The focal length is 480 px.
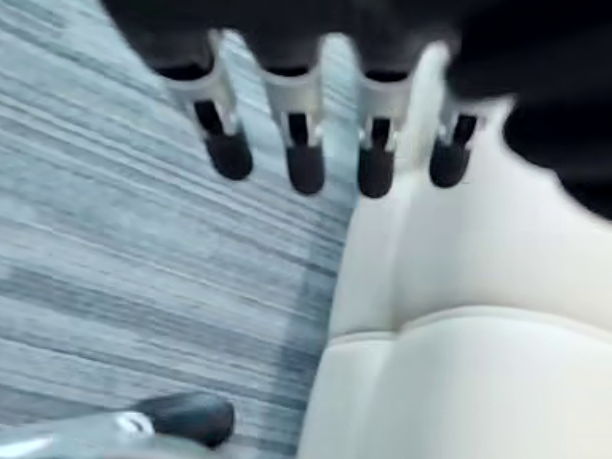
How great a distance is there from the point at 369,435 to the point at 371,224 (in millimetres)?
236

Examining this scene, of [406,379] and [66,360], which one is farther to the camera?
[66,360]

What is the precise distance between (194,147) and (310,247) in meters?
0.183

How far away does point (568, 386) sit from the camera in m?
0.281

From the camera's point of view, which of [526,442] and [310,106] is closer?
[310,106]

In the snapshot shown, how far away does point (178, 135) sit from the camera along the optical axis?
61.1 cm

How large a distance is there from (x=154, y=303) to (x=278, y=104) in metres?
0.447

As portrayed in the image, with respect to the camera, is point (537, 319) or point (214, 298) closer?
point (537, 319)

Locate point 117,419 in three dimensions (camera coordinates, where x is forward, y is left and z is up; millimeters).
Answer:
(461, 173, -177)

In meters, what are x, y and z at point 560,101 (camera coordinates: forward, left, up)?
(0.073, -0.039, 0.020)

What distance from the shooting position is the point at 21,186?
1.764 feet

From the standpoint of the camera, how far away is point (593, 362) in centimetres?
28.8

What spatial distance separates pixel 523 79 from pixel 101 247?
0.537 m

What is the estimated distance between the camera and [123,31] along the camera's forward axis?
102 mm

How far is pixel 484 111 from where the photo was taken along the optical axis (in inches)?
5.79

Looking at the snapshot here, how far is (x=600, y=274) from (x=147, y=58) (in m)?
0.315

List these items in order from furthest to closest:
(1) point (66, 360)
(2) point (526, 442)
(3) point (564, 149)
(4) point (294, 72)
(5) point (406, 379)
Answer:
(1) point (66, 360), (5) point (406, 379), (2) point (526, 442), (4) point (294, 72), (3) point (564, 149)

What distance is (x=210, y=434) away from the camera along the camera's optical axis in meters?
0.513

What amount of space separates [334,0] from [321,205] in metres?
0.581

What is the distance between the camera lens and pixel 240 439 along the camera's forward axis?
0.541 meters

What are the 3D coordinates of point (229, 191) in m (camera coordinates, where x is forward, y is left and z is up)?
(0.615, 0.091, 0.045)

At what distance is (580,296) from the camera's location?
0.304 metres

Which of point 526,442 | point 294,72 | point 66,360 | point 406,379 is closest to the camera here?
point 294,72
